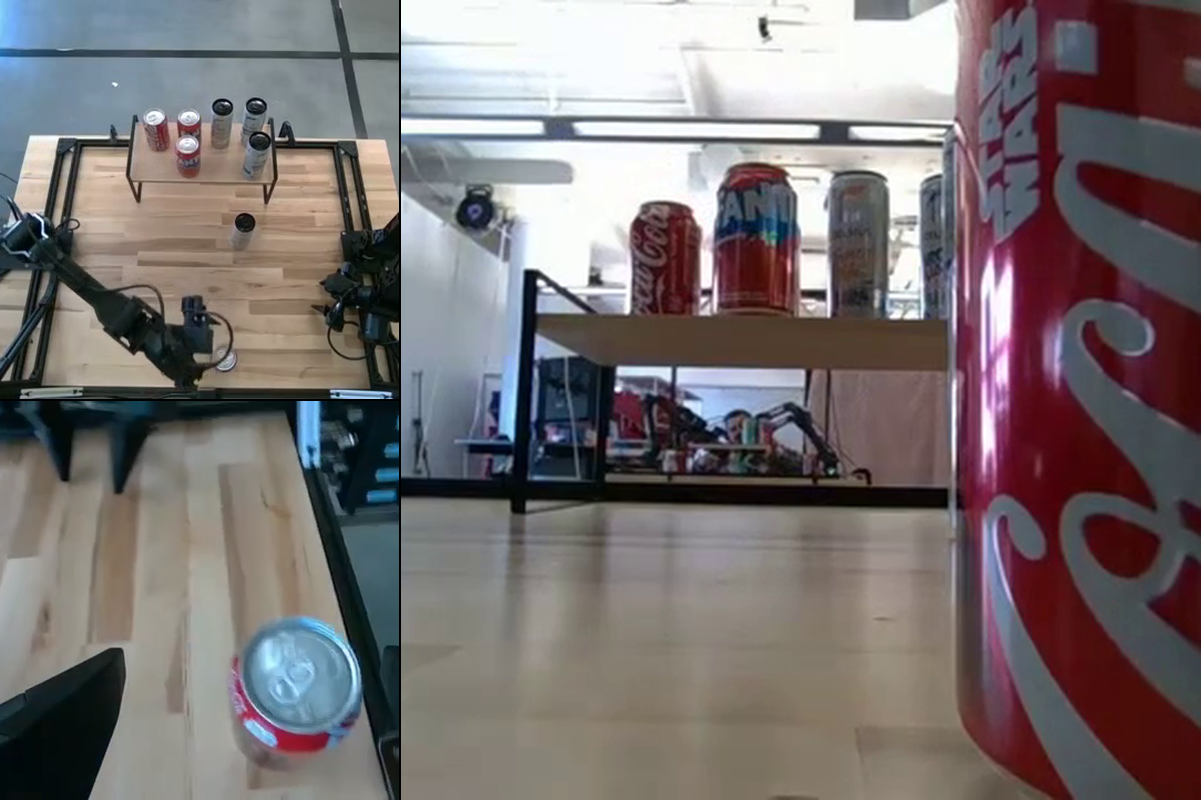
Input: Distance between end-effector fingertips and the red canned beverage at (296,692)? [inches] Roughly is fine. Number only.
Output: 4
